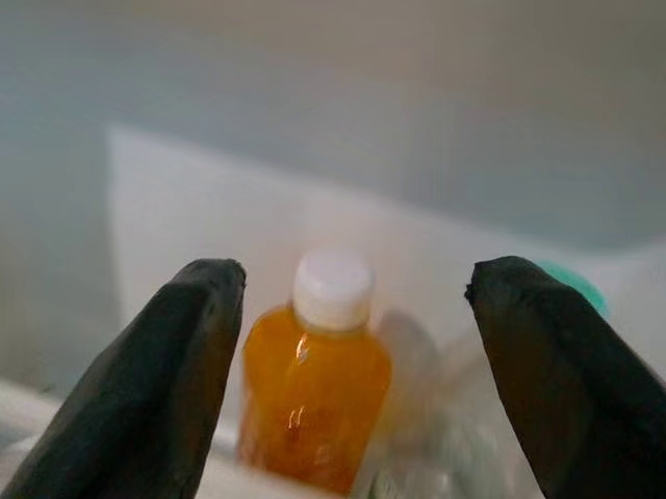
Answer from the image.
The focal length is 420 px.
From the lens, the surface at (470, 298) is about 10.3 centimeters away.
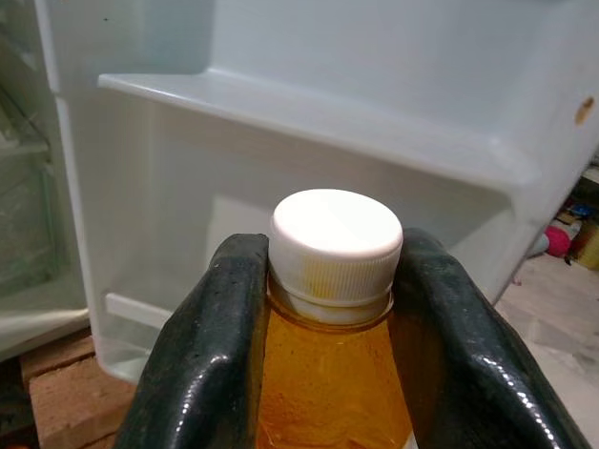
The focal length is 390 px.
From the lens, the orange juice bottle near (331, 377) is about 8.5 centimeters away.
